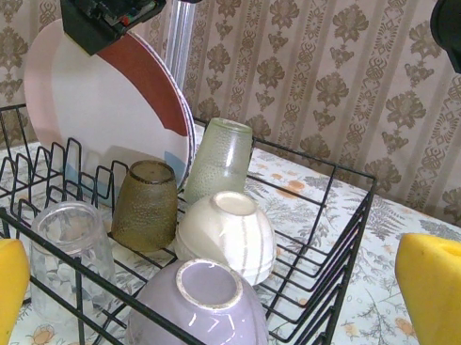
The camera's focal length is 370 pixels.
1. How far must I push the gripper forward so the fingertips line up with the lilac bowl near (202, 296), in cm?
11.2 cm
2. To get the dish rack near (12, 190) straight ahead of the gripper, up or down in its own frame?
Down
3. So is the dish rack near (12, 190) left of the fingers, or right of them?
Left
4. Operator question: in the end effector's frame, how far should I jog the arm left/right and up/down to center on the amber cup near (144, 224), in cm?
Left by 6.3 cm and down by 19.1 cm
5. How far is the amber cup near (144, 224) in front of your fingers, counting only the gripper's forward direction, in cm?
22.6 cm
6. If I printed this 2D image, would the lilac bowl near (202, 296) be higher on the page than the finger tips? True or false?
False
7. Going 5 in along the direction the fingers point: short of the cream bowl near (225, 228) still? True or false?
True
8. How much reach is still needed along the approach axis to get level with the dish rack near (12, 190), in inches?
11.9 in
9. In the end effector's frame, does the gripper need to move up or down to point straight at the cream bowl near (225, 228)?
Down
